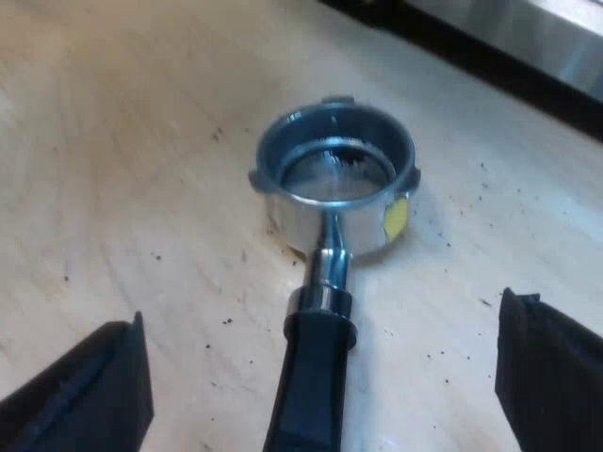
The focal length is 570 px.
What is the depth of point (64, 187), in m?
0.256
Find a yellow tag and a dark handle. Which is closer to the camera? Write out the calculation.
Yellow tag: at (397, 214), depth ~ 21.1 cm
Dark handle: at (308, 405), depth ~ 17.7 cm
Compare the depths: 17.7 < 21.1
Closer to the camera: dark handle
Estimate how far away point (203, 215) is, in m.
0.248
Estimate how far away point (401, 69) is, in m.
0.307
